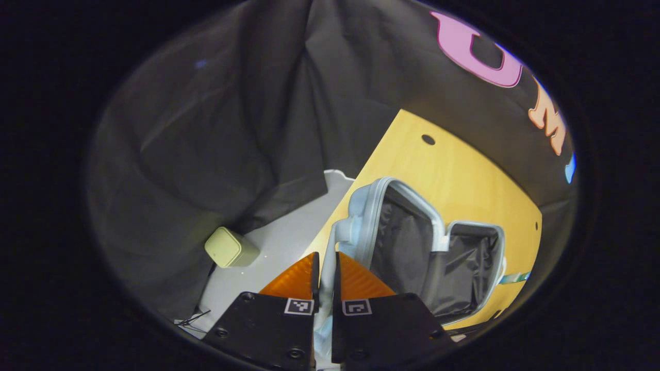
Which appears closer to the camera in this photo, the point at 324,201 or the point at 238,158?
the point at 238,158

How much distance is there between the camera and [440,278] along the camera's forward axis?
224mm

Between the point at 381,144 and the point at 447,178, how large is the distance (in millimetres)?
242

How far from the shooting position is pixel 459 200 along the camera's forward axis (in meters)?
0.373

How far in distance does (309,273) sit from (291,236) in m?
0.919

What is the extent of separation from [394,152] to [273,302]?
0.485 m

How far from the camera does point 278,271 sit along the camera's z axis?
0.831 meters

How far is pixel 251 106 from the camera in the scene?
41.7 cm

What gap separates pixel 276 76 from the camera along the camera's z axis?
1.299 feet

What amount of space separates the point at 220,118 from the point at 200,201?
0.318 m

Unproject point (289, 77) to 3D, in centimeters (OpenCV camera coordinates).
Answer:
(-13.9, -44.4, 44.2)

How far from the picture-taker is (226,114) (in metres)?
0.355

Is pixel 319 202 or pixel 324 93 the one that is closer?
pixel 324 93

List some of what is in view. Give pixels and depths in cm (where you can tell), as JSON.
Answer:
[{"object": "pale green box", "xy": [230, 248], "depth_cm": 65.5}, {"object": "teal tube", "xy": [515, 278]}, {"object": "wooden table", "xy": [453, 169], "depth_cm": 42.7}, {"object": "light blue suitcase", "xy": [391, 226], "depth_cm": 29.3}]

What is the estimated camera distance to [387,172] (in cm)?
41.4

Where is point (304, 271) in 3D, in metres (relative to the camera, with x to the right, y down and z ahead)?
(-0.018, 0.067, 0.104)

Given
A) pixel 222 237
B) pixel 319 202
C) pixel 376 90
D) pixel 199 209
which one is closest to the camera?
pixel 199 209

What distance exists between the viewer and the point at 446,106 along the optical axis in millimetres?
413
